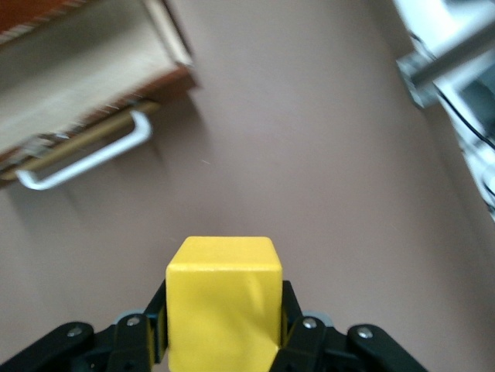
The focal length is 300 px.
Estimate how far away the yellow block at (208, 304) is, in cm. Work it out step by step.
Actual size: about 4.9 cm
Edge pixels: (167, 304), (281, 304)
Size in pixels = 281 - 167 = 114 px
Distance from the camera = focal length * actual size / size in pixels = 300 * 4.9 / 114 = 12.9 cm
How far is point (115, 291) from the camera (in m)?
0.519
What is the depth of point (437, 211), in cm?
51.7
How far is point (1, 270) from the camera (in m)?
0.518
